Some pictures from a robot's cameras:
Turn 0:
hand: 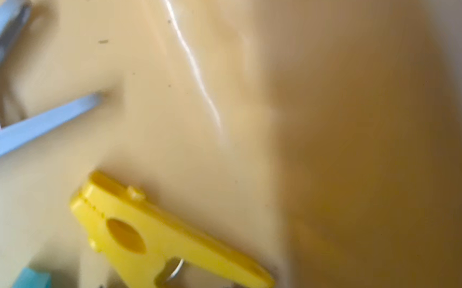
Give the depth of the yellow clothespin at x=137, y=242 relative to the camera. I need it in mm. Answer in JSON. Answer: {"result_mm": 94}
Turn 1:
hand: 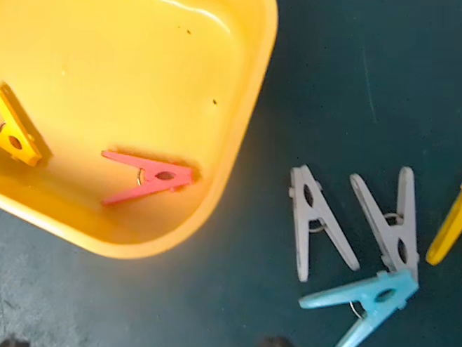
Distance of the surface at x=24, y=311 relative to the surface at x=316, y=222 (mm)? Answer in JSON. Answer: {"result_mm": 177}
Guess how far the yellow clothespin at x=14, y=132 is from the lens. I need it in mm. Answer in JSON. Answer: {"result_mm": 273}
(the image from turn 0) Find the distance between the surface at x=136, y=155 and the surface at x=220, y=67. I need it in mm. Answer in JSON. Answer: {"result_mm": 33}
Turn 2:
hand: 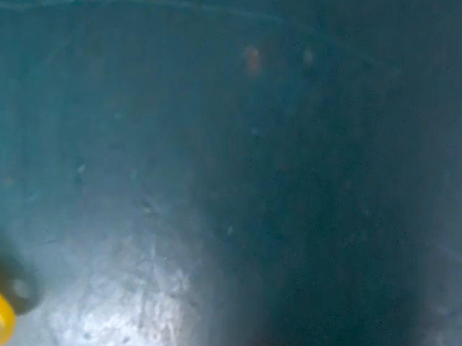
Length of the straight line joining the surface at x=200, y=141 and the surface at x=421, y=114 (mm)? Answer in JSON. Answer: {"result_mm": 43}
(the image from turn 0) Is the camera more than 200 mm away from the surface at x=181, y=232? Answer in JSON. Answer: {"result": false}
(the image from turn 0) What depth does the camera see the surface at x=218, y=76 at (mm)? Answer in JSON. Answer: {"result_mm": 102}
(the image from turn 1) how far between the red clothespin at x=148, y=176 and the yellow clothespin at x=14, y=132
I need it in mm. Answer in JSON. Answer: {"result_mm": 88}
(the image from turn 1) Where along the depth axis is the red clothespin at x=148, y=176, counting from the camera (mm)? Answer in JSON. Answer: {"result_mm": 280}
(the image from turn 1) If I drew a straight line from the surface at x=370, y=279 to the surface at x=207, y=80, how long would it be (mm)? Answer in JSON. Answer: {"result_mm": 136}
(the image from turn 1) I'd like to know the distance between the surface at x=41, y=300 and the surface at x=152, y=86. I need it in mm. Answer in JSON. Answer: {"result_mm": 139}
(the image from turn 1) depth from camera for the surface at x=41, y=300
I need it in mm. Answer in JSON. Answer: {"result_mm": 274}
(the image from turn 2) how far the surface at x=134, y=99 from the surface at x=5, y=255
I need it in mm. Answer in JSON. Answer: {"result_mm": 45}
